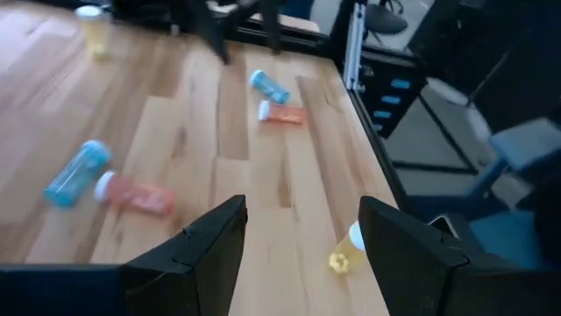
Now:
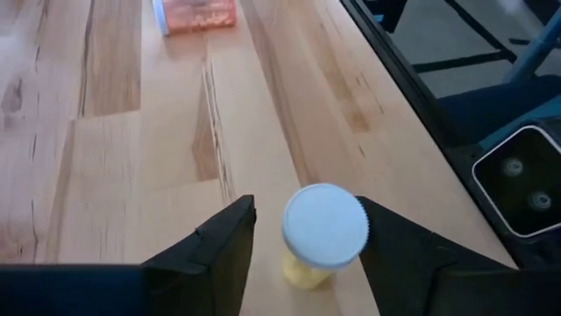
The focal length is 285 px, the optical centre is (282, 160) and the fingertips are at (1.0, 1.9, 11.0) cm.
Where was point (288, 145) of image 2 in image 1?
[327, 201]
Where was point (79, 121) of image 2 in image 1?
[217, 159]
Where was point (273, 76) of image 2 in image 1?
[320, 159]
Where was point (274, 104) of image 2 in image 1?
[321, 176]
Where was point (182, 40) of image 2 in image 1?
[271, 125]
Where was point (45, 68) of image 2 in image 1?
[196, 124]
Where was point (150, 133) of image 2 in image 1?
[255, 175]
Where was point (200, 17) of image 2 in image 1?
[282, 114]
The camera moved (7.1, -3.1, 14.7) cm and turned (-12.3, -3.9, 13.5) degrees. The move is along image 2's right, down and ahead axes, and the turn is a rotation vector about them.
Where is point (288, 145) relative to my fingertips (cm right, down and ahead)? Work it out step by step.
In image 1: (327, 201)
Lens distortion: small
Corrected for the turn = (327, 201) rotated by (12.3, 3.9, -13.5) degrees = (348, 126)
Shift in x = 348 - 288 = 60 px
Pixels from centre = 348 - 282 = 66 px
Depth = (focal length * move right - pixels from centre * move ahead) / shift = (285 * 7.1 - 66 * 14.7) / 60 = (2023.5 - 970.2) / 60 = 1053.3 / 60 = 17.6 cm
Right of the camera = (x - centre x) * depth / focal length = (288 - 282) * 17.6 / 285 = 0.4 cm
Down from the camera = (y - centre y) * depth / focal length = (145 - 160) * 17.6 / 285 = -0.9 cm
From the fingertips = (right, down, depth) - fingertips = (0.4, -0.9, 17.6) - (1.0, 1.9, 11.0) = (-0.6, -2.8, 6.6) cm
Between the fingers? no
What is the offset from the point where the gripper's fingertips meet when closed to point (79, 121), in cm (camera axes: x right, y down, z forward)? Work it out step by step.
In image 1: (217, 159)
Lens distortion: small
Corrected for the turn = (217, 159) rotated by (12.3, 3.9, -13.5) degrees = (230, 111)
Shift in x = 230 - 79 = 151 px
Pixels from centre = 230 - 282 = -52 px
Depth = (focal length * move right - pixels from centre * move ahead) / shift = (285 * 7.1 - (-52) * 14.7) / 151 = (2023.5 - (-764.4)) / 151 = 2787.9 / 151 = 18.5 cm
Right of the camera ~ -13.4 cm
Down from the camera ~ -2.5 cm
From the fingertips = (right, down, depth) - fingertips = (-13.4, -2.5, 18.5) - (1.0, 1.9, 11.0) = (-14.4, -4.4, 7.5) cm
Between the fingers? no
